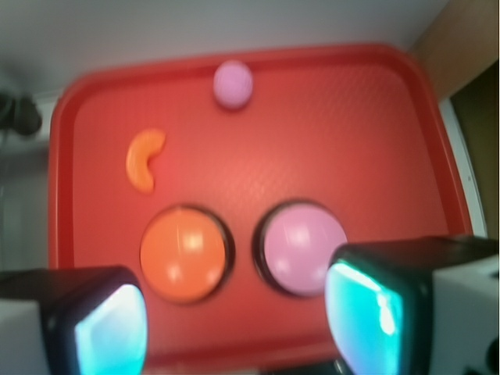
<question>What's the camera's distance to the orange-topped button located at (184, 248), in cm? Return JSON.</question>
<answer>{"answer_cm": 23}</answer>
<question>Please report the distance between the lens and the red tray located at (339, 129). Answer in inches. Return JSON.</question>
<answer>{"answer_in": 11}</answer>
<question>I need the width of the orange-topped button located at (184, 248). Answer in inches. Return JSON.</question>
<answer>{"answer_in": 3}</answer>
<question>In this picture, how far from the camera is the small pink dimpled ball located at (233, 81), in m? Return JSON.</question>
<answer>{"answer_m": 0.25}</answer>
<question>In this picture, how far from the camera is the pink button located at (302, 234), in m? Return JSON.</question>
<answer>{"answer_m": 0.23}</answer>
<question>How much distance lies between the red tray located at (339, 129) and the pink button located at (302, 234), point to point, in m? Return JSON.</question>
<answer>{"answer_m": 0.12}</answer>
